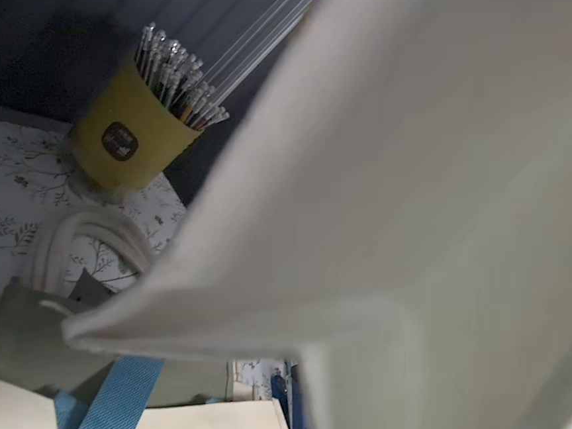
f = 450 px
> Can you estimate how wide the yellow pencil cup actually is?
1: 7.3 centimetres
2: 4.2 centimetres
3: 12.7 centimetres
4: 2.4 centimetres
3
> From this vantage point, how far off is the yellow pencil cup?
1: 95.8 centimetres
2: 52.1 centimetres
2
